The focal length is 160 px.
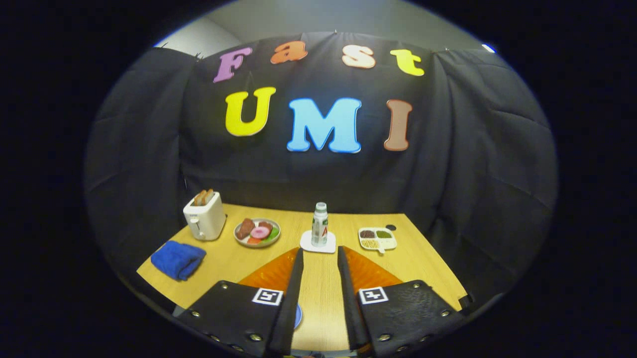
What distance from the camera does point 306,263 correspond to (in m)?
0.488

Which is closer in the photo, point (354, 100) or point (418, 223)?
point (354, 100)

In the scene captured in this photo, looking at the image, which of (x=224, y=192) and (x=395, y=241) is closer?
(x=395, y=241)

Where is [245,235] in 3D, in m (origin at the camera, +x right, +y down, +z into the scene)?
(-0.300, 0.225, 0.558)

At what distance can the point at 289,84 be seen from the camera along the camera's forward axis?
0.597m

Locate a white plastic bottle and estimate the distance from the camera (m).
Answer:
[319, 223], 0.530 m

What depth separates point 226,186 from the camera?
0.796 meters

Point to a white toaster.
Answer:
(204, 221)

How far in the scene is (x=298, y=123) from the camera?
2.206 feet

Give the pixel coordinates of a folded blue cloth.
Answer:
[177,258]

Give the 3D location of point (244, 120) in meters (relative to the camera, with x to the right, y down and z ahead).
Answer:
(-0.374, -0.360, 0.662)

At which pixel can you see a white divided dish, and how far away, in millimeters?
(393, 244), 564 millimeters

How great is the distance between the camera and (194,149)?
71.0 cm

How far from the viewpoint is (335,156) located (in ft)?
2.395

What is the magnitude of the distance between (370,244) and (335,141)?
0.522 metres

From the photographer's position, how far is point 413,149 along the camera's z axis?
2.325 ft

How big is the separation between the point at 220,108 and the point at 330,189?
2.481 ft

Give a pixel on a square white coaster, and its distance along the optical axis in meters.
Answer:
(307, 243), 0.578 meters

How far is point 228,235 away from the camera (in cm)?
56.8

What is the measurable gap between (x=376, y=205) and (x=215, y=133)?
960mm

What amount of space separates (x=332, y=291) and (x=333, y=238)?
0.884 ft
